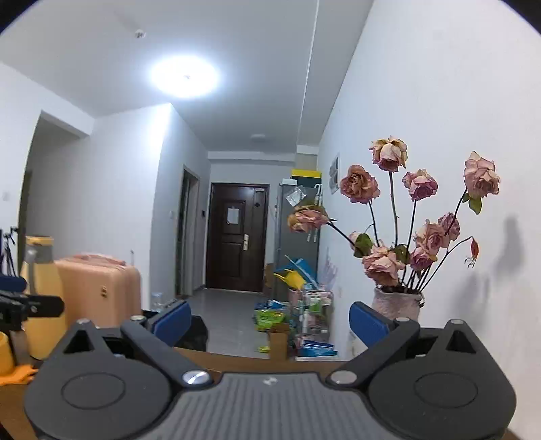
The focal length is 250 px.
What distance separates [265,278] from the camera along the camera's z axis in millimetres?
4809

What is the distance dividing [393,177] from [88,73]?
10.119 feet

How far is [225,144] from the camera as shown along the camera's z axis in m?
4.287

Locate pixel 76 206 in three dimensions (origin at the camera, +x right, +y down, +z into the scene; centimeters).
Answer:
(-273.3, -53.2, 270.8)

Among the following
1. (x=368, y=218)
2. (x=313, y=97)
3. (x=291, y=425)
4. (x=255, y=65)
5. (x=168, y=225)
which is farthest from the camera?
(x=168, y=225)

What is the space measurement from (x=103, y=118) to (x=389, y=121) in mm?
3676

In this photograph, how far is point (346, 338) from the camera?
1.591 m

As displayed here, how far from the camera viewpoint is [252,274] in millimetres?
4932

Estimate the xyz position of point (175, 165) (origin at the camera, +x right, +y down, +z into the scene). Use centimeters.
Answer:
(-134.3, -110.5, 320.8)

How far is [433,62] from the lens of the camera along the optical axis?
55.0cm

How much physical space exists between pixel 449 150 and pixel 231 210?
4.577 meters

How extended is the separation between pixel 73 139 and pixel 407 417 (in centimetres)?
441.3

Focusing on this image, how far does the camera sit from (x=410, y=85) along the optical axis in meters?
0.749

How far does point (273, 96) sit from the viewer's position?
258.8cm

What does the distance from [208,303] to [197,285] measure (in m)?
0.768

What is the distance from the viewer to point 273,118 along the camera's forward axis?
318.8cm

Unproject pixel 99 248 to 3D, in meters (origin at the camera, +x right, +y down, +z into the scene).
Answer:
(-2.217, 0.050, 2.703)

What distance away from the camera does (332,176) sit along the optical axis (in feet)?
7.906

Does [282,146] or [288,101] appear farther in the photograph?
[282,146]

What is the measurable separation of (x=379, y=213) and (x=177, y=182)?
9.745 ft

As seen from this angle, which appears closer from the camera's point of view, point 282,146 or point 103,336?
point 103,336

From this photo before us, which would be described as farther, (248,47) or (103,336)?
(248,47)

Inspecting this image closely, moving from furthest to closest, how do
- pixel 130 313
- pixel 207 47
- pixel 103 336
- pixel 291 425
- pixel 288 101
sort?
pixel 288 101
pixel 207 47
pixel 130 313
pixel 103 336
pixel 291 425
